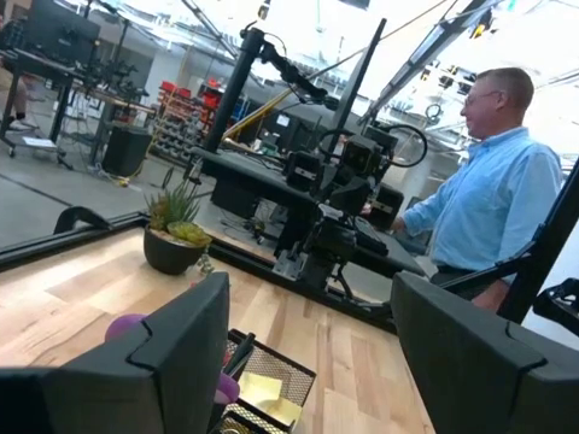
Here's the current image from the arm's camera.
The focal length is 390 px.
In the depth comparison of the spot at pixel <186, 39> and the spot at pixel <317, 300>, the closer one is the spot at pixel <317, 300>.
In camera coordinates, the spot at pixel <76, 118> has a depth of 3.6 meters.
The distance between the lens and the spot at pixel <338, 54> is 4.0 meters.
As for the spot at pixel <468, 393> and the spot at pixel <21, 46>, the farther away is the spot at pixel <21, 46>.
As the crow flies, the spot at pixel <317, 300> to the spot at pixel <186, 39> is 3.9 meters.
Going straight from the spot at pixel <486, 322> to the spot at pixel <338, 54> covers 4.3 meters.
